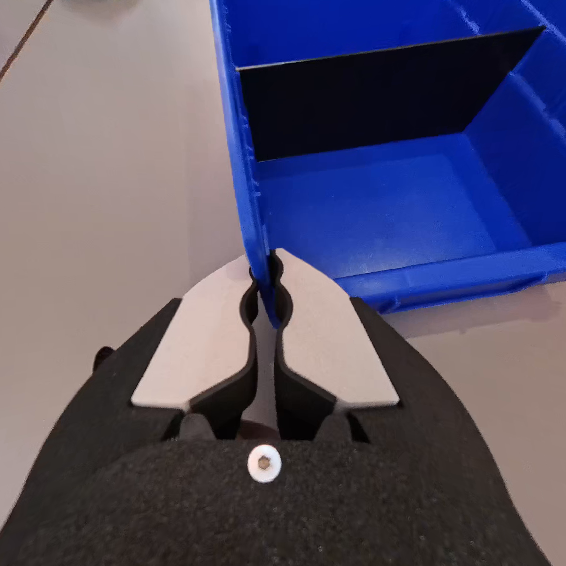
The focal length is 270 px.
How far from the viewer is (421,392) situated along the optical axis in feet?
0.223

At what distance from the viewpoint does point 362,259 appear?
0.201 meters

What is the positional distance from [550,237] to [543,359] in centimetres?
8.1

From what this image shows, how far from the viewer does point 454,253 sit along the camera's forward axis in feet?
0.668

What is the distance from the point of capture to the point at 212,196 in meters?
0.221

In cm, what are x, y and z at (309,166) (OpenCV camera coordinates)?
(2.1, -9.9, 22.8)

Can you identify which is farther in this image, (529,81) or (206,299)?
(529,81)

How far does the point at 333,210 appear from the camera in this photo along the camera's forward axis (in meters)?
0.215

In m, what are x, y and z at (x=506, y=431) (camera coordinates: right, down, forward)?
(0.124, 0.082, 0.162)

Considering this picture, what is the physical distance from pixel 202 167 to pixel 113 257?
106 mm

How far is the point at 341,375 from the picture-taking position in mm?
71

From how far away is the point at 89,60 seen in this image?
291 mm

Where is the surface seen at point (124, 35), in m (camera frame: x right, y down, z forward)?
(-0.192, -0.300, 0.308)

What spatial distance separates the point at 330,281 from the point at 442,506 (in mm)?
70

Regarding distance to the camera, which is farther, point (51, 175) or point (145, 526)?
point (51, 175)

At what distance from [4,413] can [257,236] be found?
7.76 inches

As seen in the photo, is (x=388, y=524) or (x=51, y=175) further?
(x=51, y=175)

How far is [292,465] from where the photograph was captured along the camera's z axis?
50mm

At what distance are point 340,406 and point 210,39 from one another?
406mm

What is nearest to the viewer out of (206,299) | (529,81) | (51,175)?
(206,299)

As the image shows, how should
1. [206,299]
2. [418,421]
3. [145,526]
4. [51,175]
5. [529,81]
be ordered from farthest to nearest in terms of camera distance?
[51,175] → [529,81] → [206,299] → [418,421] → [145,526]

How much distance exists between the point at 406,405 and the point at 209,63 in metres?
0.366

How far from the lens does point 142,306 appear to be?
0.186m
